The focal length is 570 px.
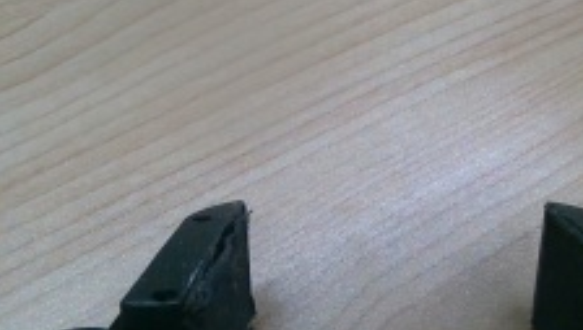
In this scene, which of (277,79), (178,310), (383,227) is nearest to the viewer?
(178,310)

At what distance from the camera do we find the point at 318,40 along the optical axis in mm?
150

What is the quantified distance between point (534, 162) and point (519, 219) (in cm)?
1.6

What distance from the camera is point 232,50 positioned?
15.0 centimetres

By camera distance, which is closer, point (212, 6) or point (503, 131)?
point (503, 131)

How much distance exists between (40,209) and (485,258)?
0.310 feet

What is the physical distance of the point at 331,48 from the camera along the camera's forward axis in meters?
0.148

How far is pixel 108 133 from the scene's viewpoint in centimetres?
13.6

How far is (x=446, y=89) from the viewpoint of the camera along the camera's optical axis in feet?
0.450

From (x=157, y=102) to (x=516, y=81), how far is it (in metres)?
0.088

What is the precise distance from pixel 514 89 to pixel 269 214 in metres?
0.068

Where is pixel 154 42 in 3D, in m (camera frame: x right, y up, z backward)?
(-0.035, 0.031, -0.153)

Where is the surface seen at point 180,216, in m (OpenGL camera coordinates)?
(-0.023, -0.011, -0.122)

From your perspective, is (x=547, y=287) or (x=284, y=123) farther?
(x=284, y=123)

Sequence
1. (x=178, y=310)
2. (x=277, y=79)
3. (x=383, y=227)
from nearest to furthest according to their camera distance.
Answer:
(x=178, y=310) < (x=383, y=227) < (x=277, y=79)

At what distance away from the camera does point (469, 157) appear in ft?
0.411

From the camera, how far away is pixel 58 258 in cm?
11.8

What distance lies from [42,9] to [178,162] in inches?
2.69

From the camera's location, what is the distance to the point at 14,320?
111mm

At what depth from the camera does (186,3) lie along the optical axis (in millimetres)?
162

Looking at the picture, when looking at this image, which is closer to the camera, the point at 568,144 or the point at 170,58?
the point at 568,144

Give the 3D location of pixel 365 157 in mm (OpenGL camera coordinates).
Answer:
(17, 2, -127)

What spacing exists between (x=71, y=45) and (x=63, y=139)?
1.23 inches
